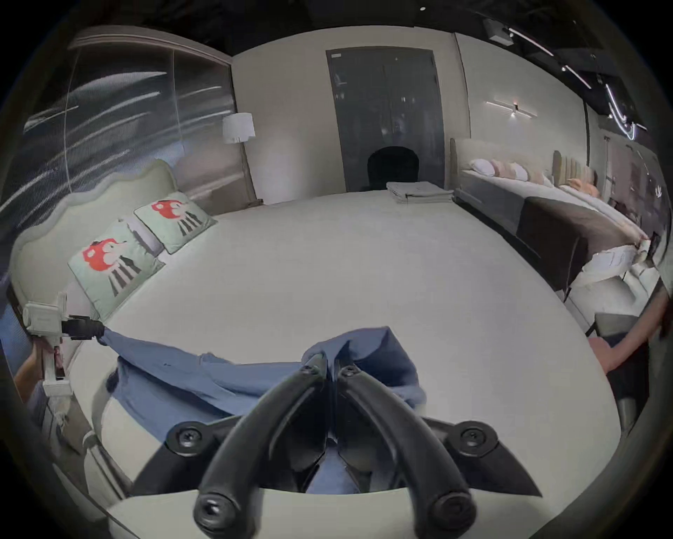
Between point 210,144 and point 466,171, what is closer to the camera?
point 210,144

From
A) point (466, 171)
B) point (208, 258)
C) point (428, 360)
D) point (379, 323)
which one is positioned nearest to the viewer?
point (428, 360)

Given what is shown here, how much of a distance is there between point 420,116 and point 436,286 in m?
2.775

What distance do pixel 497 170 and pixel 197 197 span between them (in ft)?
11.135

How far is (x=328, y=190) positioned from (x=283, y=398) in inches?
113.46

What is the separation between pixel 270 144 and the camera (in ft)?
7.656

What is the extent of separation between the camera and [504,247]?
1.550ft

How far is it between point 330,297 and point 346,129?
262.2 cm

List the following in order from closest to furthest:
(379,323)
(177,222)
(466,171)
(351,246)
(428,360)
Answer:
(428,360) < (379,323) < (351,246) < (177,222) < (466,171)

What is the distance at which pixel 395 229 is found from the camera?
2.121 feet

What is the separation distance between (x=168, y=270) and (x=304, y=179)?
2.350 metres

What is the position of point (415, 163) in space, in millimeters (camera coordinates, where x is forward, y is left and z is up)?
(1547, -714, 968)

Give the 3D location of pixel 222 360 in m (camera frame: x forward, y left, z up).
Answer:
(0.294, 0.202, -0.159)

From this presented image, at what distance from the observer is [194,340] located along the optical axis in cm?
33.6

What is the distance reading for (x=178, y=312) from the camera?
420mm

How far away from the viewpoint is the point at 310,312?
0.378m

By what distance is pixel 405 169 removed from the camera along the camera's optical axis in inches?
62.88

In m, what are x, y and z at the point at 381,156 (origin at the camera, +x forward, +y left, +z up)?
(1.668, -0.425, 1.084)

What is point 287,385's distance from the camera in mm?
76

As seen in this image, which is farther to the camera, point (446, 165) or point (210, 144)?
point (446, 165)

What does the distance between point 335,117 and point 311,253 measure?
247.5 cm

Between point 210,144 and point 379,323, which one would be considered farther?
point 210,144

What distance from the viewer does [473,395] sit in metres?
0.195
